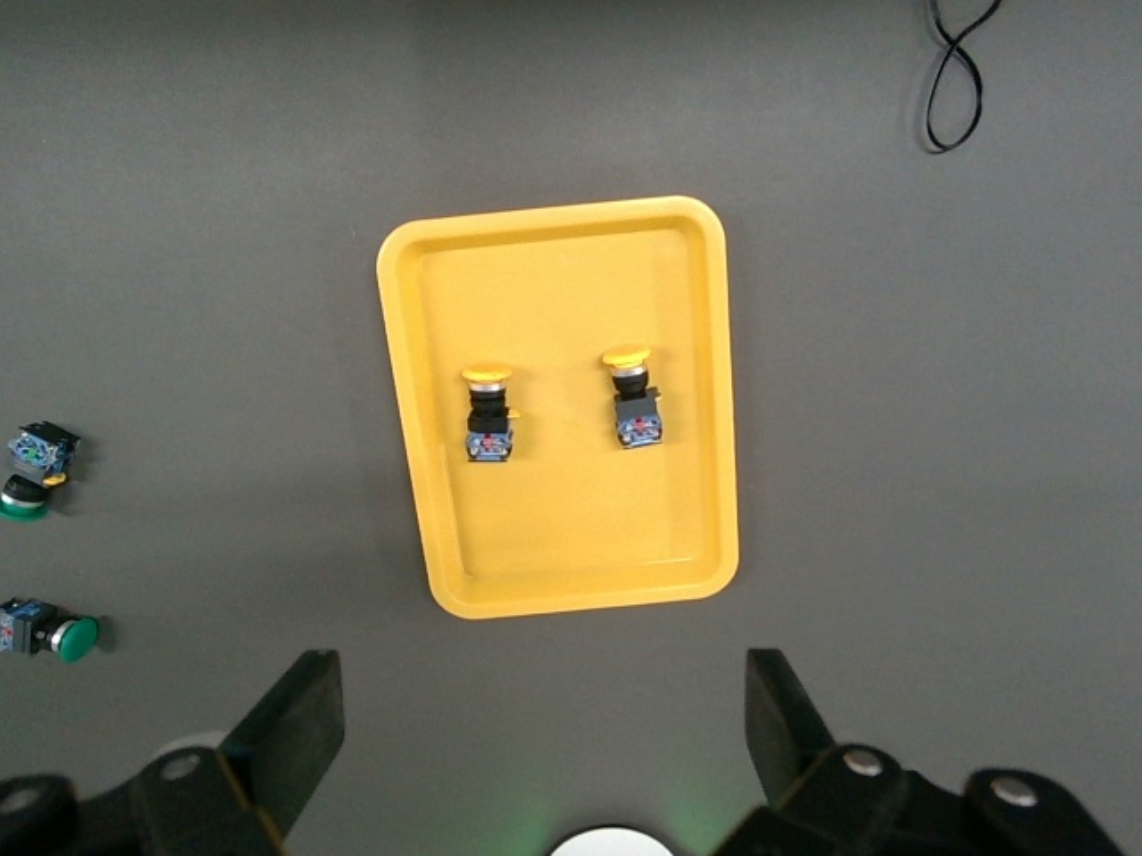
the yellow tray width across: 26.3 centimetres
